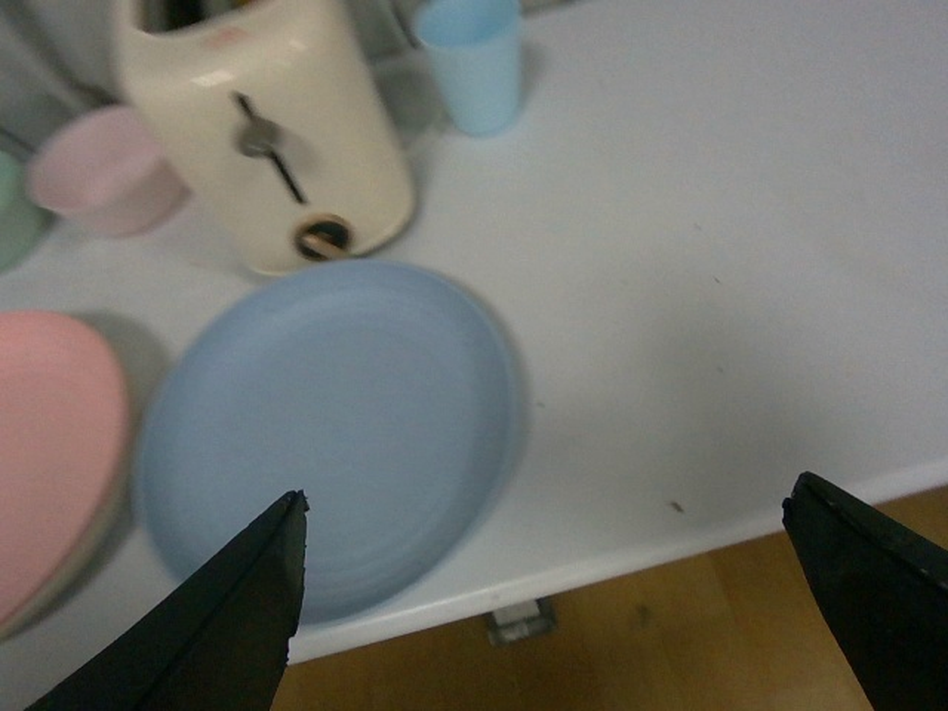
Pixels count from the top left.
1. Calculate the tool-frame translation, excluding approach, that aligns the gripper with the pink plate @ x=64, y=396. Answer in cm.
Left by 29.1 cm and down by 15.1 cm
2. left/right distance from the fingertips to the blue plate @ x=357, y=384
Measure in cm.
Left by 8.3 cm
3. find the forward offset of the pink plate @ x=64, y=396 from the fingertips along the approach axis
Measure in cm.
25.9 cm
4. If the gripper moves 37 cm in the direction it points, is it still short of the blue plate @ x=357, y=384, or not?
Nope
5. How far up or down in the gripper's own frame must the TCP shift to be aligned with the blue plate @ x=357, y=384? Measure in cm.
Down by 12.9 cm
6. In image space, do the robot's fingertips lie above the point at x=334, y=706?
Yep
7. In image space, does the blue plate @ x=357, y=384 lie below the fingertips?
Nope
